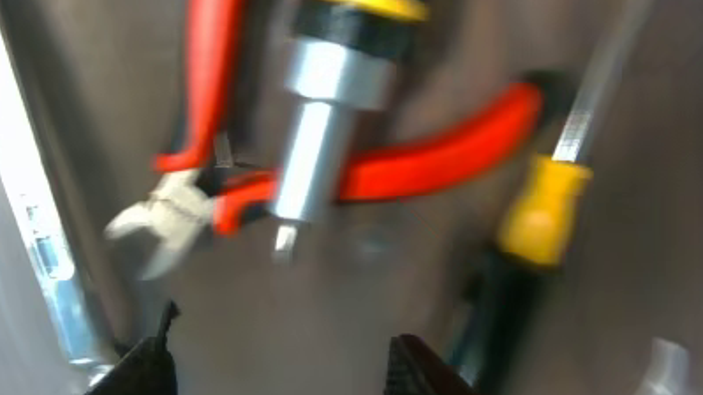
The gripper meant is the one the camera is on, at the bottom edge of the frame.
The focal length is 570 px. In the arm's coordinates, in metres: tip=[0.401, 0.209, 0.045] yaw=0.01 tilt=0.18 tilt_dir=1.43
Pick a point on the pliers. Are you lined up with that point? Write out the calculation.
Pliers: pixel (196, 203)
Where the gripper would land: (273, 254)
Error right in the image ≈ -0.018 m
Error up in the image ≈ 0.017 m
Image right, in the arm's axes = (cos(yaw), sin(yaw)) = (cos(0.01), sin(0.01)) = (1.000, 0.010)
Image up, in the arm's axes = (-sin(yaw), cos(yaw)) = (-0.010, 1.000)
Move = error right × image right + error up × image up = -0.018 × (1.000, 0.010) + 0.017 × (-0.010, 1.000) = (-0.018, 0.017) m
New position = tip + move = (0.401, 0.209) + (-0.018, 0.017) = (0.383, 0.226) m
Length of the move = √((-0.018)² + 0.017²) = 0.025 m
Lined up (within 0.02 m)? 0.025 ≥ 0.02, so no
